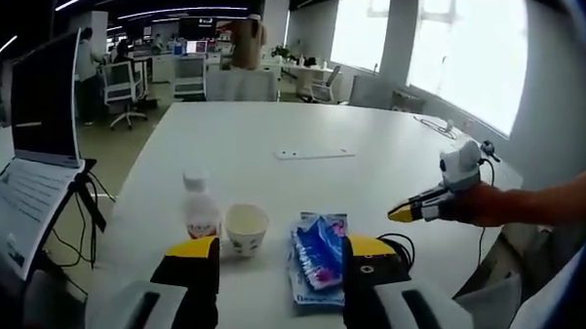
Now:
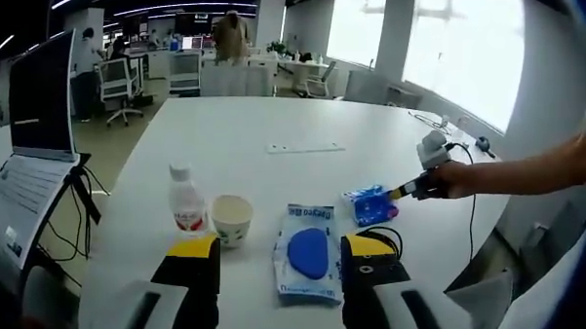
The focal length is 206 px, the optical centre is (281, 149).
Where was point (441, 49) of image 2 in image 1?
[445, 52]
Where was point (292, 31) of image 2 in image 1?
[295, 36]
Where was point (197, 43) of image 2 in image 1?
[201, 47]
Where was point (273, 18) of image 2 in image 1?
[277, 23]
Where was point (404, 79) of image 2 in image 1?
[408, 83]
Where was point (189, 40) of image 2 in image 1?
[193, 44]
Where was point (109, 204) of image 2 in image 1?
[115, 212]
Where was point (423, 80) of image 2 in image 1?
[428, 84]
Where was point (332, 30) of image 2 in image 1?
[336, 35]
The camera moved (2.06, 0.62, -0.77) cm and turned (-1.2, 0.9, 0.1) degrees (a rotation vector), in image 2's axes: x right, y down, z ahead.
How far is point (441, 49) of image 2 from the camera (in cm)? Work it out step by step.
In image 1: (445, 52)
Lens distortion: too large to triangulate
Depth by eye ≈ 191.4 cm
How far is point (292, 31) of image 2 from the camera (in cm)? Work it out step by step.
In image 1: (295, 36)
Lens distortion: too large to triangulate
Depth by eye ≈ 624.1 cm
